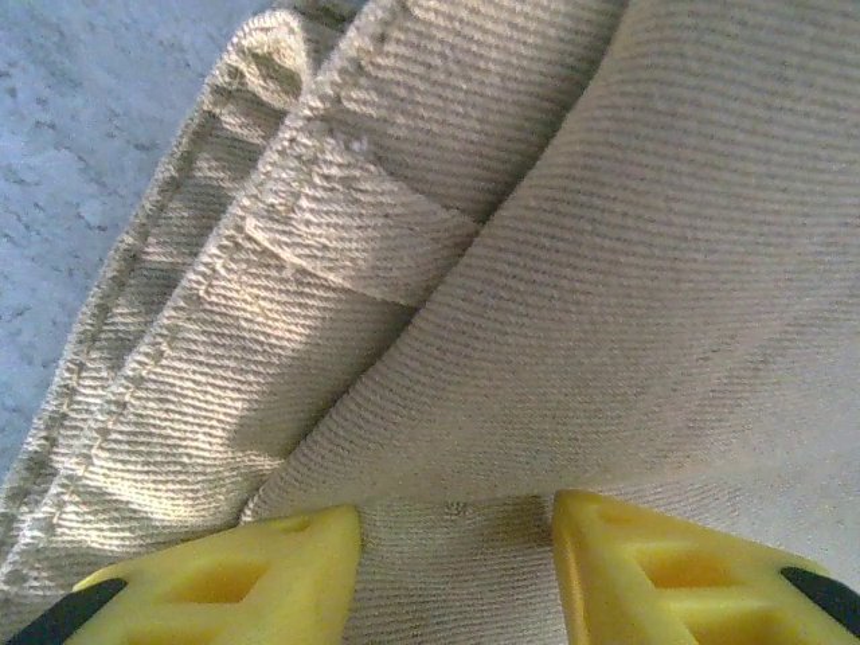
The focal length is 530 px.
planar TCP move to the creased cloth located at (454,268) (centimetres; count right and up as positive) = [0.1, 4.8]
